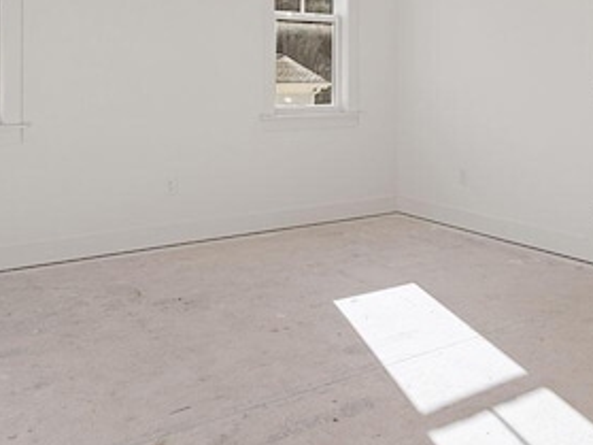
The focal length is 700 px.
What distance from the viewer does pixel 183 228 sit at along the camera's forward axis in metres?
5.03

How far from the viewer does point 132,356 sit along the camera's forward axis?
310 cm

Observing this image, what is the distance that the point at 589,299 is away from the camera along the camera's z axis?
12.0ft

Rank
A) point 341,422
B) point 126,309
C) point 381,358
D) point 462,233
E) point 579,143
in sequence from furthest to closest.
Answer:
1. point 462,233
2. point 579,143
3. point 126,309
4. point 381,358
5. point 341,422

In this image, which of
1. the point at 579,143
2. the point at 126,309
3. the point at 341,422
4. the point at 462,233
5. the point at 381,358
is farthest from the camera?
the point at 462,233

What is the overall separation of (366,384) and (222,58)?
2973mm

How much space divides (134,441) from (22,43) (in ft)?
9.26

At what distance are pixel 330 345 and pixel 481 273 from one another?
4.65ft

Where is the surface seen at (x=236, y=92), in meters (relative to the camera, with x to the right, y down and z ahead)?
(-0.42, -0.96, 5.09)

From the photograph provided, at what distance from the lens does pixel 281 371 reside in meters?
2.91

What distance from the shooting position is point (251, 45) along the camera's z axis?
5105 mm

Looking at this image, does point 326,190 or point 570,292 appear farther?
point 326,190

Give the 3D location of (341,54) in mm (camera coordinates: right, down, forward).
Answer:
(374, -1382, 5613)

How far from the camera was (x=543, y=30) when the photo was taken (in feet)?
14.7

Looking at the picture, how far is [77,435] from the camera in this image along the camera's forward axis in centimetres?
246

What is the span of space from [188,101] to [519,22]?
238 centimetres

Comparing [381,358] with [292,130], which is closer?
[381,358]

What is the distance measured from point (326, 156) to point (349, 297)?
79.2 inches

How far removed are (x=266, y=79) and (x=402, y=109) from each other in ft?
4.30

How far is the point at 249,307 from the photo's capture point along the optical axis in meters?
3.68

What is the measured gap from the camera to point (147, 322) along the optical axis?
350cm

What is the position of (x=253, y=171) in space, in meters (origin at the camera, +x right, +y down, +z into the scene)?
(-0.30, -0.40, 5.28)

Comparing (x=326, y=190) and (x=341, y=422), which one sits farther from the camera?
(x=326, y=190)
